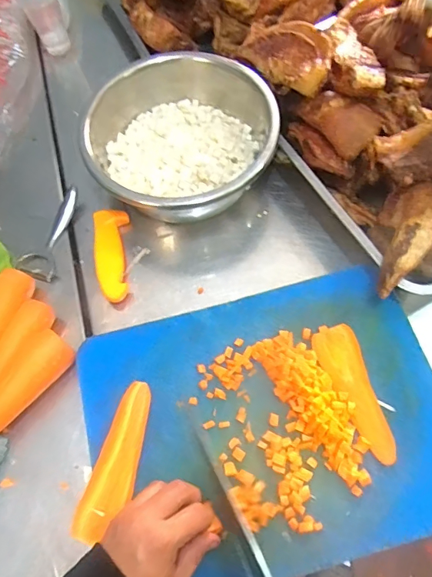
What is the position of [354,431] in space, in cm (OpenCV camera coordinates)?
(15.1, 15.6, 48.1)

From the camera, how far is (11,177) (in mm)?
689

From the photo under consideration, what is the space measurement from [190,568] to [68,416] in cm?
21.9

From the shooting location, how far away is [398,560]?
44.99 inches

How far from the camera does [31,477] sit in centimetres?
50.4

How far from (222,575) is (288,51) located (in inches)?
24.43

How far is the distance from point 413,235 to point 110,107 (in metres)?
0.422

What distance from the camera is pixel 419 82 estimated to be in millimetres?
562

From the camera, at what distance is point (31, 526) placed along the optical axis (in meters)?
0.487

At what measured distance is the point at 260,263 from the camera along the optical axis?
1.945ft

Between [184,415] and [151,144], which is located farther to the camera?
[151,144]

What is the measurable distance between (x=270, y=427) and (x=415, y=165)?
13.07 inches

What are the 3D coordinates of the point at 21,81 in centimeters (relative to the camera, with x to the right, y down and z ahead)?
(-32.4, -34.4, 73.4)

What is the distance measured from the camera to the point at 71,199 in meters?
0.632

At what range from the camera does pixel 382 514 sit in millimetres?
445

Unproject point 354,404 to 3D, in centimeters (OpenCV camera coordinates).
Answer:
(15.4, 12.8, 49.0)

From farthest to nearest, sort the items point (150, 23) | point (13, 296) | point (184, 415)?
point (150, 23) → point (13, 296) → point (184, 415)

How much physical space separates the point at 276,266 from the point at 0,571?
0.466 m

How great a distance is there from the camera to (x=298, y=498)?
45.7cm

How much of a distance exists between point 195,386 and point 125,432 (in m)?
0.093

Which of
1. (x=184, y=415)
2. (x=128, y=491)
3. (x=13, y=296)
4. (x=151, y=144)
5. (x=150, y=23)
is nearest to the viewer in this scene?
(x=128, y=491)

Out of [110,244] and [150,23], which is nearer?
[110,244]

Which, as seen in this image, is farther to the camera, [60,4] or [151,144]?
[60,4]
